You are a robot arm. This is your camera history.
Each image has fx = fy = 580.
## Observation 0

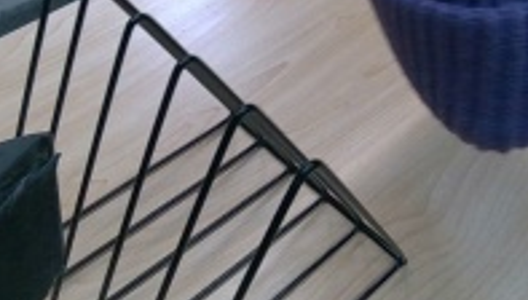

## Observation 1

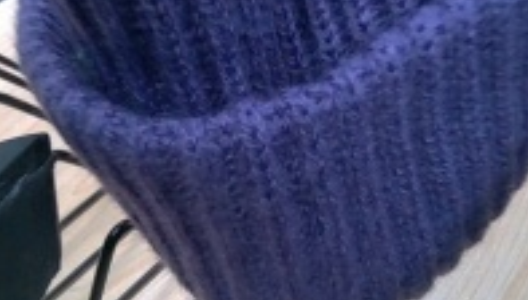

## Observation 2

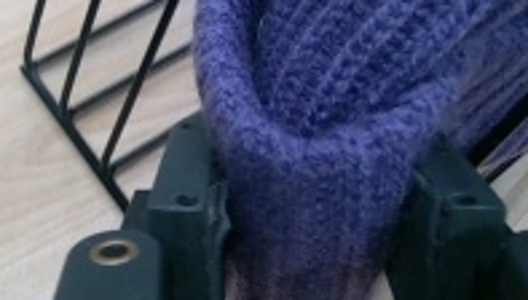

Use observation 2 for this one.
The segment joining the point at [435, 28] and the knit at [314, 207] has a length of 2.9cm.
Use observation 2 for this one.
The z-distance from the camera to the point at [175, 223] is 7.6cm.
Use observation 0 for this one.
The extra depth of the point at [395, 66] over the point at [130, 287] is 12.3cm.
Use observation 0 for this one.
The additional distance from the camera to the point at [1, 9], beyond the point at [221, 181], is 102.6cm.
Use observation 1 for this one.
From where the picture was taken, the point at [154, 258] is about 33.2cm away.
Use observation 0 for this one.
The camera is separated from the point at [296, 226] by 36.9cm.
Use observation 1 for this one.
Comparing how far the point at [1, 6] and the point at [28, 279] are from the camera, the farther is the point at [1, 6].
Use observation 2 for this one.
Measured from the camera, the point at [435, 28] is 7.8cm away.
